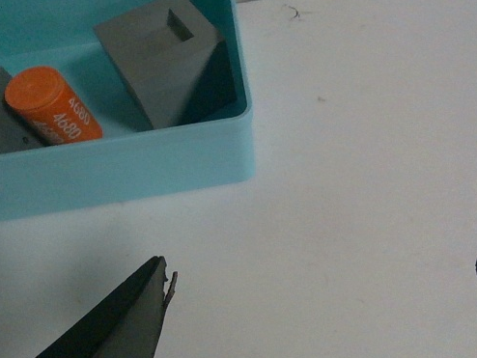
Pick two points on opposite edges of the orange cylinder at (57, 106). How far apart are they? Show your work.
Physical size ≈ 4.4 cm
Endpoints: (32, 127), (74, 93)
Apparent size = √((74 − 32)² + (127 − 93)²) = 54 px
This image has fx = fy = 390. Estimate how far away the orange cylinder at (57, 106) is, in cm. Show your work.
Depth = focal length × physical size / apparent size = 390 × 4.4 / 54 = 31.8 cm
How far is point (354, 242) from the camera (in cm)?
32.6
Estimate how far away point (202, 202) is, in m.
0.35
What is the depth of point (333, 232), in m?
0.33
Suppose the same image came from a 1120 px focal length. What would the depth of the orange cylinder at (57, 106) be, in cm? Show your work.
Depth = focal length × physical size / apparent size = 1120 × 4.4 / 54 = 91.3 cm
